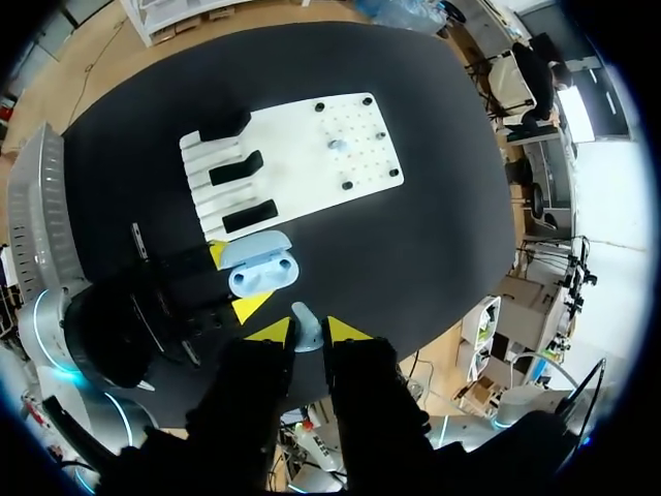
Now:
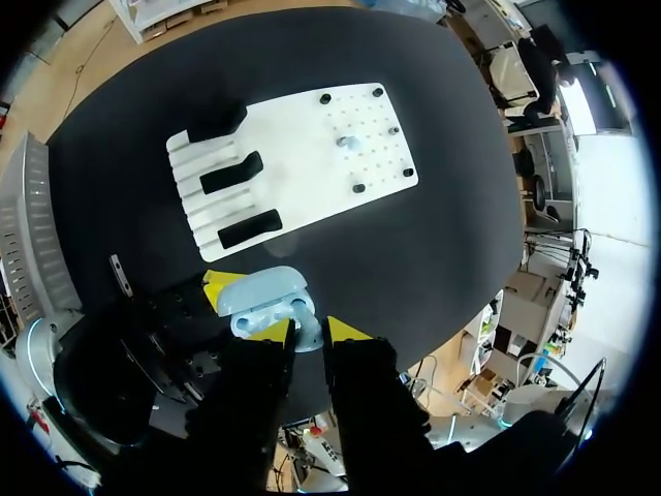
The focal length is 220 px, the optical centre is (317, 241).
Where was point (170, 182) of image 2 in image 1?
[182, 175]
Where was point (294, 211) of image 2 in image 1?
[290, 203]
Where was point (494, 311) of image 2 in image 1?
[491, 318]
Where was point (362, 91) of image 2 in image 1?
[353, 100]
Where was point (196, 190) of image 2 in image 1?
[205, 183]
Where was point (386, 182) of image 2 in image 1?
[373, 181]
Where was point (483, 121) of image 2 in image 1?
[472, 127]
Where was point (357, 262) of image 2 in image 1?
[346, 253]
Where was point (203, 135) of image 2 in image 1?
[213, 136]
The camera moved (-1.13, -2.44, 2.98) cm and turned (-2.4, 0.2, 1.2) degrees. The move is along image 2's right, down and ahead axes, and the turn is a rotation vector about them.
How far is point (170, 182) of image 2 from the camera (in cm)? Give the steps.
Same point in image 1: (182, 175)
Lens distortion: too large to triangulate
Estimated depth: about 20.8 cm
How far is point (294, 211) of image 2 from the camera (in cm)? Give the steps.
Same point in image 1: (290, 203)
Lens distortion: small
With the camera's turn undone = (290, 203) rotated by (2.4, -0.2, -1.2) degrees = (288, 194)
Shift in y = 194 - 211 = -17 px
Pixels from centre = 194 - 241 = -47 px
Depth = (focal length * move down - pixels from centre * move ahead) / shift = (220 * (-2.44) - (-47) * 2.98) / (-17) = (-536.8 - (-140.06)) / (-17) = -396.74 / (-17) = 23.3 cm
